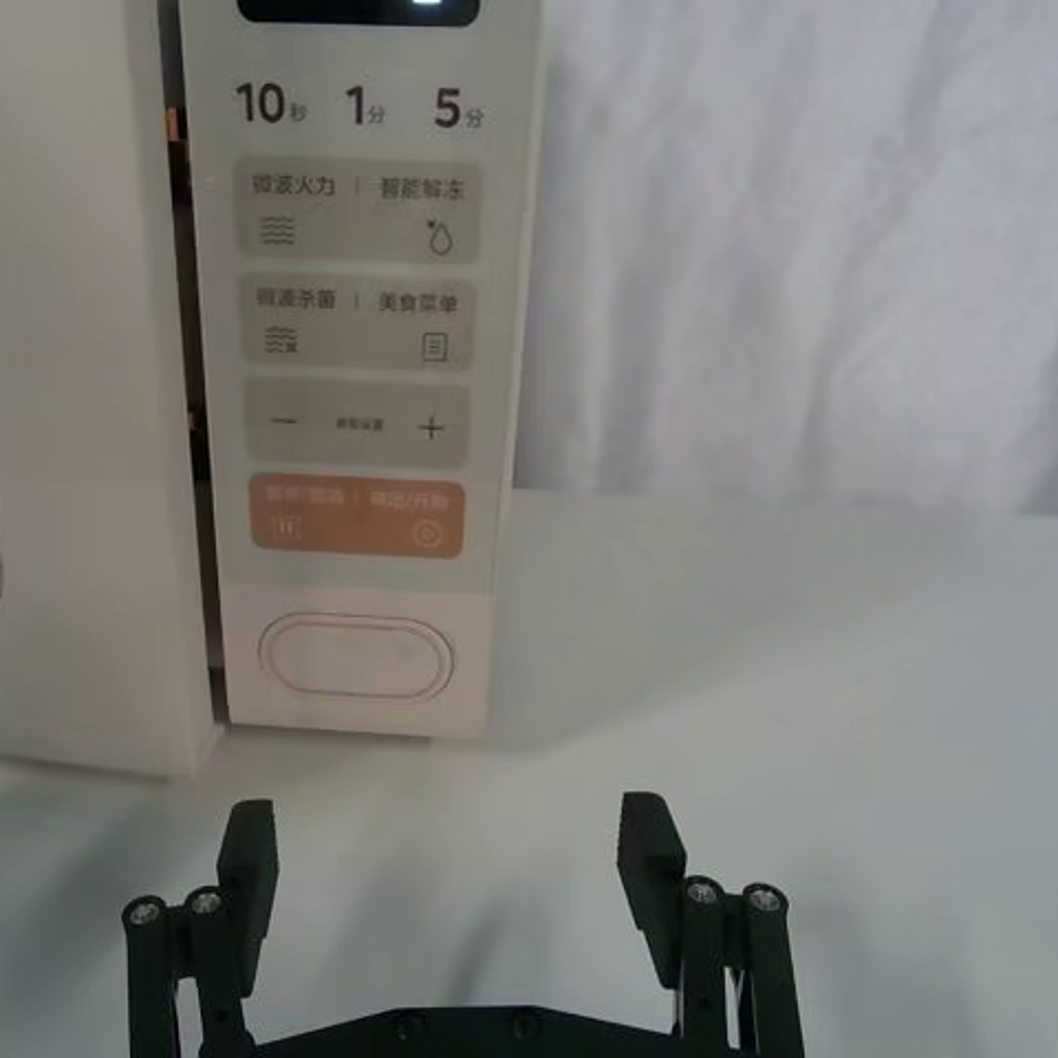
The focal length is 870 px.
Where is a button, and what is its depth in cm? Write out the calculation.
Position in the image: (327, 655)
Endpoints: (260, 650), (454, 664)
Apparent span = √((454 - 260)² + (664 - 650)²) = 195 px
Real span ≈ 5.8 cm
Depth = focal length × real span / apparent span = 870 × 5.8 / 195 = 25.9 cm
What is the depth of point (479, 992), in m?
0.209
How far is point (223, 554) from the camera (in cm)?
24.6
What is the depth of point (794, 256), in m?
0.504
